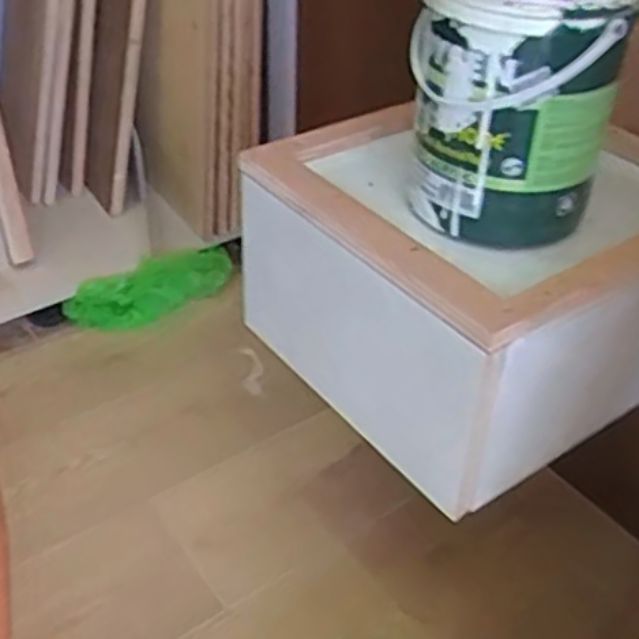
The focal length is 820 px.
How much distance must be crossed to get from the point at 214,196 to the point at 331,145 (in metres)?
0.563

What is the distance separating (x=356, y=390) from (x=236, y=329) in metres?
0.721

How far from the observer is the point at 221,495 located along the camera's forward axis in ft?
3.790

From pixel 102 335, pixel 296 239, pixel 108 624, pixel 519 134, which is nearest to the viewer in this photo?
pixel 519 134

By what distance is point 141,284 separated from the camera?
1403 mm

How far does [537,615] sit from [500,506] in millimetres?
150

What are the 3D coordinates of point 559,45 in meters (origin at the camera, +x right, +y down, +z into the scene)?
(0.200, -0.228, 0.683)

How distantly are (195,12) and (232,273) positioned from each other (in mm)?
462

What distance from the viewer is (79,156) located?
1.582 metres

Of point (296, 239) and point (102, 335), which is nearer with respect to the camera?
point (296, 239)

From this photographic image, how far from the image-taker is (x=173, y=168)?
147.1cm

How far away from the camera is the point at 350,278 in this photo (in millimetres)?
729

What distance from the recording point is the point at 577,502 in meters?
1.143

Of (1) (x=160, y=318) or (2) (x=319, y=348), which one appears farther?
(1) (x=160, y=318)

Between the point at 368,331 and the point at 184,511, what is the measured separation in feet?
1.789

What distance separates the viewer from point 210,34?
130.9 centimetres

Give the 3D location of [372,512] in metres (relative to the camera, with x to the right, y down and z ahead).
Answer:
(0.070, 0.255, 1.098)

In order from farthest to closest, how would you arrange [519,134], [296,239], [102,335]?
1. [102,335]
2. [296,239]
3. [519,134]

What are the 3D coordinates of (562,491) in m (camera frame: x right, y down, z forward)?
(0.336, 0.238, 1.156)

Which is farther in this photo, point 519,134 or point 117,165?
point 117,165

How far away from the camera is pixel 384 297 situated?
697 millimetres

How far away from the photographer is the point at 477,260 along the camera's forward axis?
734mm

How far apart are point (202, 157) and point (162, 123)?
0.109 metres
